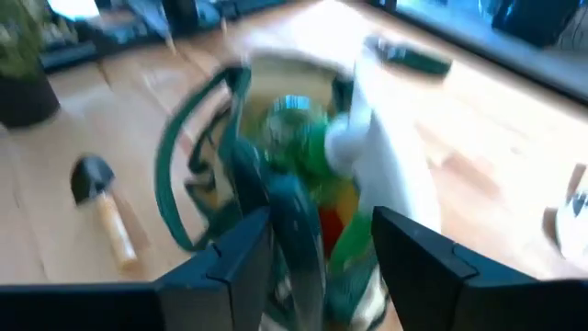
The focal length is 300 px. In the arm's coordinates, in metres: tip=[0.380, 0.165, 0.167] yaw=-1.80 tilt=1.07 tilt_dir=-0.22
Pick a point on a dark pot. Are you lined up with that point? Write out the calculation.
Dark pot: at (29, 104)
Where the gripper would land, going straight down: (324, 254)
Error right in the picture ≈ -0.333 m
Error up in the picture ≈ 0.226 m
Picture right, in the arm's axes = (cos(yaw), sin(yaw)) = (cos(-1.80), sin(-1.80)) = (-0.227, -0.974)
Picture up, in the arm's axes = (-sin(yaw), cos(yaw)) = (0.974, -0.227)
Move = error right * picture right + error up * picture up = -0.333 * (-0.227, -0.974) + 0.226 * (0.974, -0.227) = (0.296, 0.273) m
New position = tip + move = (0.380, 0.165) + (0.296, 0.273) = (0.676, 0.438) m
Distance to move = sqrt(0.296^2 + 0.273^2) = 0.403 m
Lined up (within 0.02 m)? 0.403 >= 0.02, so no
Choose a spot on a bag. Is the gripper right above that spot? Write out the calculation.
Bag: at (266, 188)
Where the gripper would land, going straight down: (324, 254)
Error right in the picture ≈ -0.023 m
Error up in the picture ≈ 0.011 m
Picture right, in the arm's axes = (cos(yaw), sin(yaw)) = (cos(-1.80), sin(-1.80)) = (-0.227, -0.974)
Picture up, in the arm's axes = (-sin(yaw), cos(yaw)) = (0.974, -0.227)
Move = error right * picture right + error up * picture up = -0.023 * (-0.227, -0.974) + 0.011 * (0.974, -0.227) = (0.016, 0.020) m
New position = tip + move = (0.380, 0.165) + (0.016, 0.020) = (0.396, 0.185) m
Distance to move = sqrt(0.016^2 + 0.020^2) = 0.026 m
Lined up (within 0.02 m)? 0.026 >= 0.02, so no
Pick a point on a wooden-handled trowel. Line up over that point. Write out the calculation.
Wooden-handled trowel: at (93, 176)
Where the gripper would land, going straight down: (324, 254)
Error right in the picture ≈ -0.233 m
Error up in the picture ≈ 0.140 m
Picture right, in the arm's axes = (cos(yaw), sin(yaw)) = (cos(-1.80), sin(-1.80)) = (-0.227, -0.974)
Picture up, in the arm's axes = (-sin(yaw), cos(yaw)) = (0.974, -0.227)
Move = error right * picture right + error up * picture up = -0.233 * (-0.227, -0.974) + 0.140 * (0.974, -0.227) = (0.189, 0.195) m
New position = tip + move = (0.380, 0.165) + (0.189, 0.195) = (0.569, 0.360) m
Distance to move = sqrt(0.189^2 + 0.195^2) = 0.272 m
Lined up already (within 0.02 m)? 0.272 >= 0.02, so no
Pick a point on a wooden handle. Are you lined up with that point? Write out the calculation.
Wooden handle: at (125, 256)
Where the gripper would land, going straight down: (324, 254)
Error right in the picture ≈ -0.160 m
Error up in the picture ≈ 0.048 m
Picture right, in the arm's axes = (cos(yaw), sin(yaw)) = (cos(-1.80), sin(-1.80)) = (-0.227, -0.974)
Picture up, in the arm's axes = (-sin(yaw), cos(yaw)) = (0.974, -0.227)
Move = error right * picture right + error up * picture up = -0.160 * (-0.227, -0.974) + 0.048 * (0.974, -0.227) = (0.083, 0.145) m
New position = tip + move = (0.380, 0.165) + (0.083, 0.145) = (0.463, 0.310) m
Distance to move = sqrt(0.083^2 + 0.145^2) = 0.167 m
Lined up (within 0.02 m)? 0.167 >= 0.02, so no
